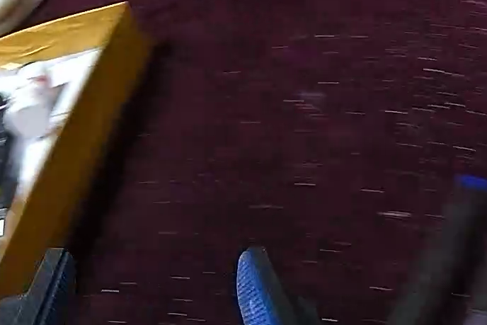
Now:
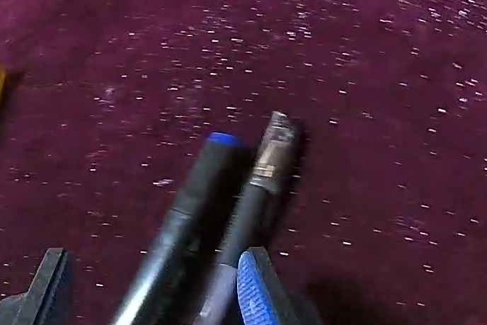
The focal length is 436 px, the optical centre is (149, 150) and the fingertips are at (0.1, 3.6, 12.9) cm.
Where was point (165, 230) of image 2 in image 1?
[420, 267]
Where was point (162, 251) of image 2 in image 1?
[419, 288]
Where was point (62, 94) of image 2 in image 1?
[236, 85]
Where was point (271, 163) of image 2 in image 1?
out of view
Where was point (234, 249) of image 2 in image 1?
out of view
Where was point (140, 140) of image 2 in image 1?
[362, 161]
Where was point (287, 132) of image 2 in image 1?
out of view
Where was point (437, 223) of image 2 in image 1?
out of view
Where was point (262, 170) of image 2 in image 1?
out of view
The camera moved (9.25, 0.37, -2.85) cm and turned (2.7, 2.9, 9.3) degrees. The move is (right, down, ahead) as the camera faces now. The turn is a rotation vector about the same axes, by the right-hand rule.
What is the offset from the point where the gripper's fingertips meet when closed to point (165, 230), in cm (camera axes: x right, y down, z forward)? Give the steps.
Match in image 1: (420, 267)
Lens distortion: too large to triangulate
Depth ~ 16.0 cm
Right of the camera = (x - centre x) * depth / focal length = (165 - 149) * 16.0 / 436 = 0.6 cm
Down from the camera = (y - centre y) * depth / focal length = (230 - 150) * 16.0 / 436 = 2.9 cm
Offset = (right, down, depth) - fingertips = (0.6, 2.9, 16.0) - (0.1, 3.6, 12.9) = (0.5, -0.7, 3.1) cm
Is that point where the fingertips would close? no
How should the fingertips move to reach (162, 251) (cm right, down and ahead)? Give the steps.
Match in image 1: (419, 288)
Lens distortion: too large to triangulate
Depth ~ 15.6 cm
Right of the camera = (x - centre x) * depth / focal length = (162 - 149) * 15.6 / 436 = 0.5 cm
Down from the camera = (y - centre y) * depth / focal length = (251 - 150) * 15.6 / 436 = 3.6 cm
Offset = (right, down, depth) - fingertips = (0.5, 3.6, 15.6) - (0.1, 3.6, 12.9) = (0.4, 0.0, 2.7) cm
Is that point where the fingertips would close? no
